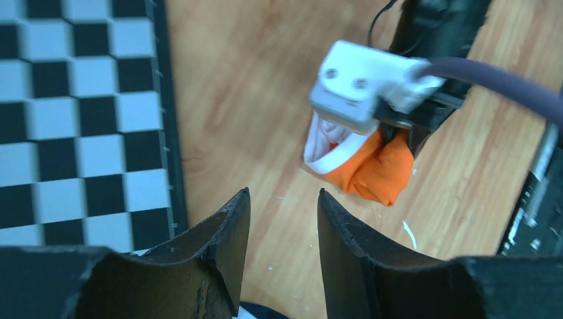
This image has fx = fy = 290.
Which vertical direction in the image is the orange fabric at pixel (372, 175) from the white scrap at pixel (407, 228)? Answer up or down.
Options: up | down
Answer:
up
In terms of horizontal position, is the gripper to the right of the orange fabric at pixel (372, 175)?
Options: Yes | No
Answer:
No
Is the white scrap hovering to the left of the claw?
Options: Yes | No
Answer:
No
